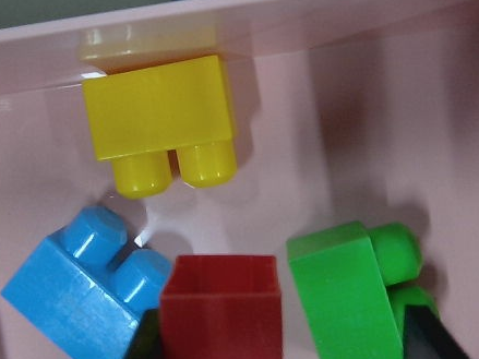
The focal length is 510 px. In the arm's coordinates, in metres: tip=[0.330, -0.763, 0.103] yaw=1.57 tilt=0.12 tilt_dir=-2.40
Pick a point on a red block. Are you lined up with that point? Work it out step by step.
Red block: pixel (219, 300)
Where the gripper would land: (285, 327)
Offset right in the picture ≈ -0.019 m
Offset up in the picture ≈ 0.014 m
Picture right, in the arm's axes = (cos(yaw), sin(yaw)) = (cos(1.57), sin(1.57)) = (0.001, 1.000)
Picture up, in the arm's axes = (-sin(yaw), cos(yaw)) = (-1.000, 0.001)
Move = offset right · picture right + offset up · picture up = -0.019 · (0.001, 1.000) + 0.014 · (-1.000, 0.001) = (-0.014, -0.019) m
Target = tip + move = (0.330, -0.763) + (-0.014, -0.019) = (0.316, -0.782) m
Length of the move = √((-0.014)² + (-0.019)²) = 0.024 m
Lined up (within 0.02 m)? 0.024 ≥ 0.02, so no
